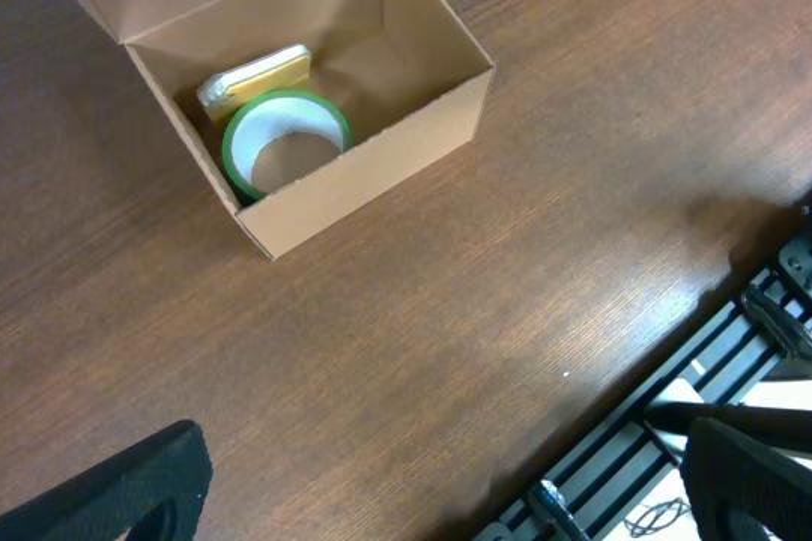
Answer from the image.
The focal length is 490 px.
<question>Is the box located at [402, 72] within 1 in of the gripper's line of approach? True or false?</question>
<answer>false</answer>
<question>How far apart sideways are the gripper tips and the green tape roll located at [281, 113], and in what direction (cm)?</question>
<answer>12.9 cm to the left</answer>
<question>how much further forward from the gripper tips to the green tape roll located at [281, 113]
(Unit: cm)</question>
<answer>31.2 cm</answer>
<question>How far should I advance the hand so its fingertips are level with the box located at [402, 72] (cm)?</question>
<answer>38.5 cm</answer>
